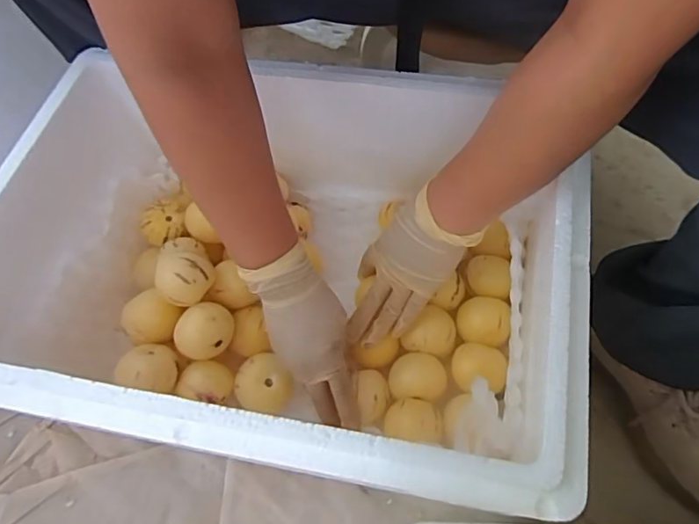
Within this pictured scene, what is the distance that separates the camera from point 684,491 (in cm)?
44.3

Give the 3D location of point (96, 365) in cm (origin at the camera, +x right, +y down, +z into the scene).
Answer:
(-22.8, 9.1, 52.1)

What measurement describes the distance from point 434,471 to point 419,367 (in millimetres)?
190

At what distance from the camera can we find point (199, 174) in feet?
1.19

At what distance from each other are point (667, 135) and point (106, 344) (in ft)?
1.67

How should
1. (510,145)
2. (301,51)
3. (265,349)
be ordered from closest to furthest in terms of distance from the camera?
(510,145) < (265,349) < (301,51)

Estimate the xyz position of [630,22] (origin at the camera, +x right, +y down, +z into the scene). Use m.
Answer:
(0.124, -0.105, 0.206)

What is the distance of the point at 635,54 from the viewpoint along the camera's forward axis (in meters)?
0.22

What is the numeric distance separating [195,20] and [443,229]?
0.728 feet

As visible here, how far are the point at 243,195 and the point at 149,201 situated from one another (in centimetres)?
22.0

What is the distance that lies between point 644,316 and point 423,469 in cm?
20.2

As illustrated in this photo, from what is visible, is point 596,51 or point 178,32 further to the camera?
point 178,32

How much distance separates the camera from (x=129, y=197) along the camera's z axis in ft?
1.75

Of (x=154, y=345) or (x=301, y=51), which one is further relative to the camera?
(x=301, y=51)

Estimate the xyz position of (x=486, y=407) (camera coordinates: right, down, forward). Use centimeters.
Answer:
(10.2, 10.4, 38.4)

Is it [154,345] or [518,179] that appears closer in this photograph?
[518,179]

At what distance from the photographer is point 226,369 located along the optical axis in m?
0.50

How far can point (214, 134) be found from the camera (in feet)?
1.16

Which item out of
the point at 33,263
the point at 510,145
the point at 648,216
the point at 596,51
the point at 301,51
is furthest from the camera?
the point at 301,51

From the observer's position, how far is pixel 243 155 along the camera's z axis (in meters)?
0.37

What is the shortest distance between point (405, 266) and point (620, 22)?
0.868 ft

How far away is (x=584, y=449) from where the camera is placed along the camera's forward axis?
28.1cm

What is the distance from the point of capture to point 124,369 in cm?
47.0
